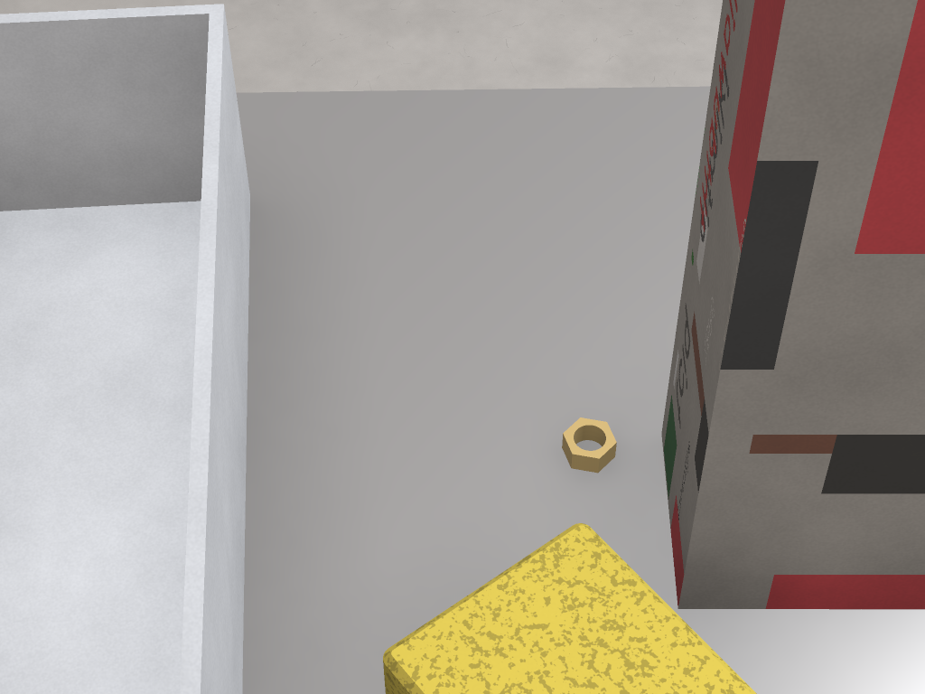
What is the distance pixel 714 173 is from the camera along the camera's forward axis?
367 millimetres

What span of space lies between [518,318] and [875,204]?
18.7 centimetres

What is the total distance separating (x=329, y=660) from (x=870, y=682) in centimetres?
13.4

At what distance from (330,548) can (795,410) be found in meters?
0.14

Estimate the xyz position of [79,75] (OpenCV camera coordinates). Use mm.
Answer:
(-110, -78, 483)

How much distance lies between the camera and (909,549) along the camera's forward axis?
409 mm

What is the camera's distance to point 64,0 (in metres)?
1.82

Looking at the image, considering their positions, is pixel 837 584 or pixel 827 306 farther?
pixel 837 584

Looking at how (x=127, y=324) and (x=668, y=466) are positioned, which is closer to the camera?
(x=668, y=466)

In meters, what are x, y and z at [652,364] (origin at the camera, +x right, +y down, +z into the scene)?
(0.055, 0.005, 0.484)

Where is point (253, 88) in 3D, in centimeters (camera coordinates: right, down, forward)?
(-21.4, -26.5, 172.8)

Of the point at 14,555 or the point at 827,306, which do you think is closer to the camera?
the point at 827,306

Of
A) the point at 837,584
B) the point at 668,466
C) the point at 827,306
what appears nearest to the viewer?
the point at 827,306

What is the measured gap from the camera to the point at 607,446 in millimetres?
456

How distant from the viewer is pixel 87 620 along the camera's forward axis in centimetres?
42.6

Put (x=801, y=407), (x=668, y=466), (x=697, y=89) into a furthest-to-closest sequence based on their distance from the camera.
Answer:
(x=697, y=89) → (x=668, y=466) → (x=801, y=407)

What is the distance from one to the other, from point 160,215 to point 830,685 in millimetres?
245

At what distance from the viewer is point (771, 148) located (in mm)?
310

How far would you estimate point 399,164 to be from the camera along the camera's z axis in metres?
0.54

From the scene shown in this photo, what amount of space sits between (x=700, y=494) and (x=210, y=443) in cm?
11.3

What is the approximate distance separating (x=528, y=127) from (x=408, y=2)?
51.44 inches

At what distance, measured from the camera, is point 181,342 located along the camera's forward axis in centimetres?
48.6

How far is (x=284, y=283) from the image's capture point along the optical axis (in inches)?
19.89
